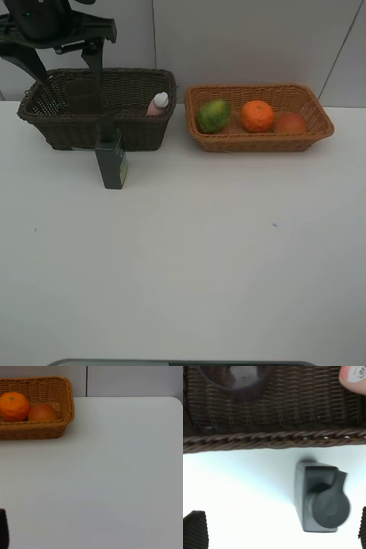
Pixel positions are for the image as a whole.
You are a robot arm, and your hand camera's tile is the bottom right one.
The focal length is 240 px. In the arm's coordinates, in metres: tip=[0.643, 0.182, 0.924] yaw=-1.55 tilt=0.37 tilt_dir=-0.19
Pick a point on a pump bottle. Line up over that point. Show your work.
Pump bottle: pixel (322, 496)
Going straight down, the gripper lands at: (269, 473)
Error right in the image ≈ 0.036 m
Error up in the image ≈ -0.005 m
Image right, in the arm's axes = (cos(yaw), sin(yaw)) = (cos(-1.55), sin(-1.55)) = (0.021, -1.000)
Image up, in the arm's axes = (-sin(yaw), cos(yaw)) = (1.000, 0.021)
Move = error right × image right + error up × image up = 0.036 × (0.021, -1.000) + (-0.005) × (1.000, 0.021) = (-0.004, -0.036) m
Goal = tip + move = (0.643, 0.182) + (-0.004, -0.036) = (0.639, 0.146) m
Length of the move = √((-0.004)² + (-0.036)²) = 0.036 m
Lined up before the move (within 0.02 m)? 0.036 ≥ 0.02, so no
